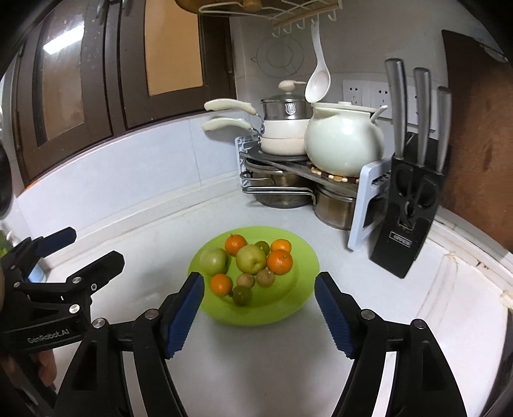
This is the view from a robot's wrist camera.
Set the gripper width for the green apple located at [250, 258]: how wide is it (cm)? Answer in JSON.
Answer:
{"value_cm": 4.9}
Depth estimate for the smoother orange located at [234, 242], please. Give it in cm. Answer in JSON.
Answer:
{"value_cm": 34.6}
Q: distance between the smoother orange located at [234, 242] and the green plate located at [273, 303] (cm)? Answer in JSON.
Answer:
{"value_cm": 13.0}
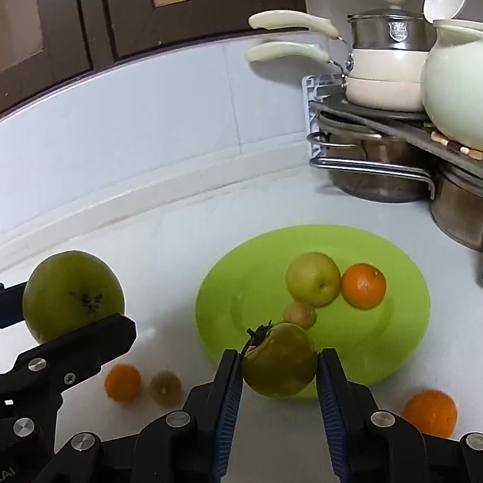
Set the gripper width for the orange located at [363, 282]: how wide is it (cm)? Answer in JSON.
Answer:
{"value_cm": 4.1}
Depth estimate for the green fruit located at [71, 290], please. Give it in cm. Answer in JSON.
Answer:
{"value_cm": 11.2}
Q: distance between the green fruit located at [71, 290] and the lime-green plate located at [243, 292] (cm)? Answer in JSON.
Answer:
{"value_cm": 22.0}
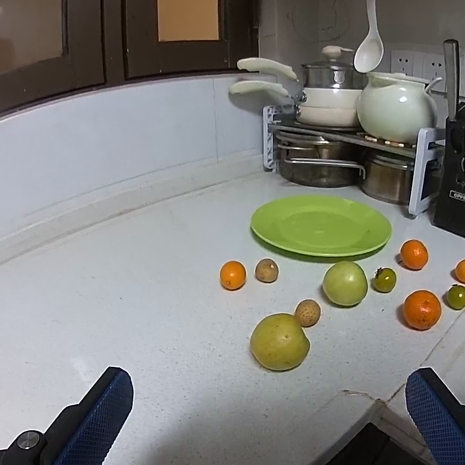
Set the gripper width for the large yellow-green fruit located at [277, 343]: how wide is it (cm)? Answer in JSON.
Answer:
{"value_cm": 4.7}
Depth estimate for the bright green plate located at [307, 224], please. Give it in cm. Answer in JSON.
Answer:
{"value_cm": 53.4}
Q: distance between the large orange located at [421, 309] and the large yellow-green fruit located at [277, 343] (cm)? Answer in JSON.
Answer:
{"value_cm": 15.7}
